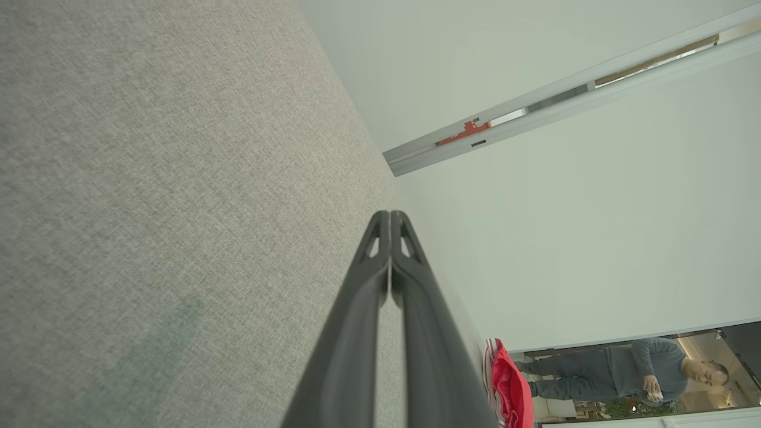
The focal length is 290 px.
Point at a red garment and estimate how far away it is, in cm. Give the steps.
Pixel: (508, 382)
Edge pixels: (495, 389), (525, 380)
Apparent span = √((525 - 495)² + (389 - 380)²) = 31 px
Real span ≈ 5.5 cm
Distance from the camera = focal length · real span / apparent span = 290 · 5.5 / 31 = 51.5 cm
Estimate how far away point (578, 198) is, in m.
0.73
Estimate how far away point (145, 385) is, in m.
0.12
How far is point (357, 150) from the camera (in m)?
0.35
